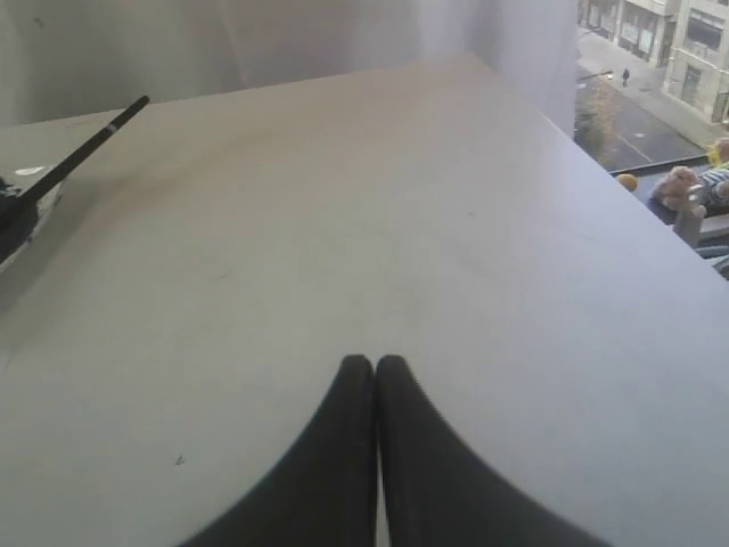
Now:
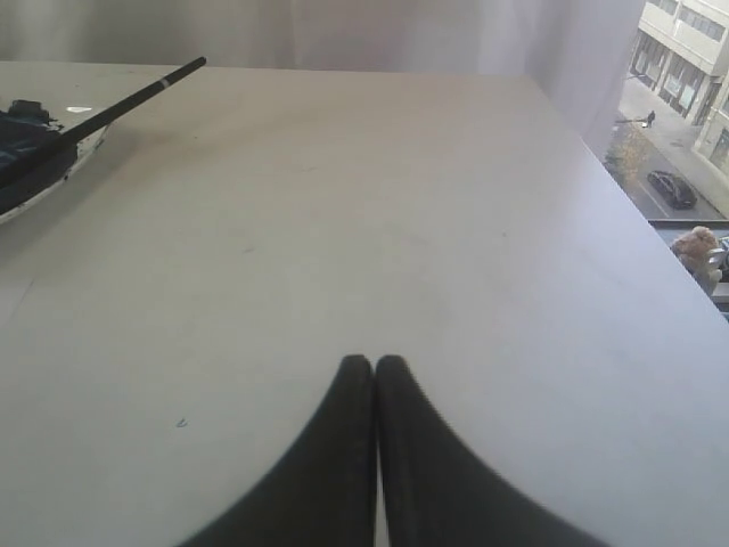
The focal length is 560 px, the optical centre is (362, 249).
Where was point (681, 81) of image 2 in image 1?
[637, 27]
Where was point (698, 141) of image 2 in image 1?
[666, 82]
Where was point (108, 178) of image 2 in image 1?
[71, 232]
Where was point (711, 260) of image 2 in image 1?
[691, 197]
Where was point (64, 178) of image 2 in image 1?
[28, 240]
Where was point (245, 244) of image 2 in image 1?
[213, 272]
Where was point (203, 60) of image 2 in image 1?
[146, 99]
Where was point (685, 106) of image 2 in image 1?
[646, 50]
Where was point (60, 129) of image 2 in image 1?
[18, 192]
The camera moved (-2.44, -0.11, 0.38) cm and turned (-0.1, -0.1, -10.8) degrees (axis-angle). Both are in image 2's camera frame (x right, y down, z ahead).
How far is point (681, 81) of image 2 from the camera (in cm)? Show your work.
Match in image 1: (637, 27)
Lens distortion: small
Without the rotation = (637, 27) rotated by (0.1, 0.1, 10.8) degrees = (675, 81)
Disparity in x = 675 − 681 = -6 px, too small to triangulate
Estimated depth ≈ 267.5 cm
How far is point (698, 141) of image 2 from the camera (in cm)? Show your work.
Match in image 1: (666, 82)
Lens distortion: small
Without the rotation = (666, 82) rotated by (0.1, 0.1, 10.8) degrees = (693, 141)
Disparity in x = 693 − 698 = -5 px, too small to triangulate
Estimated depth ≈ 258.1 cm
